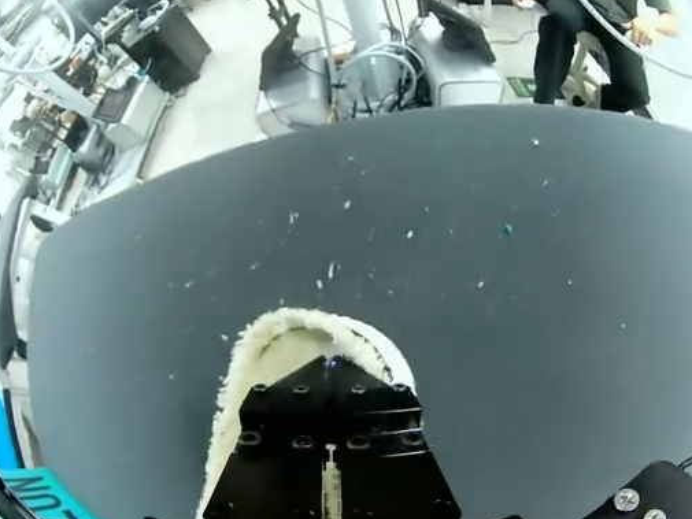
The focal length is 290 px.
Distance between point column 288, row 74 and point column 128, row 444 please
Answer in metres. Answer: Around 1.005 m
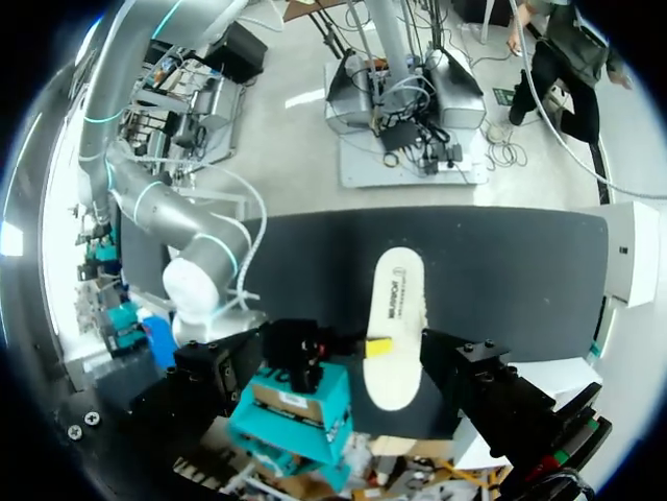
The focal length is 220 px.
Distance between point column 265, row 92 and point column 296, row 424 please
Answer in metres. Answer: Around 2.160 m
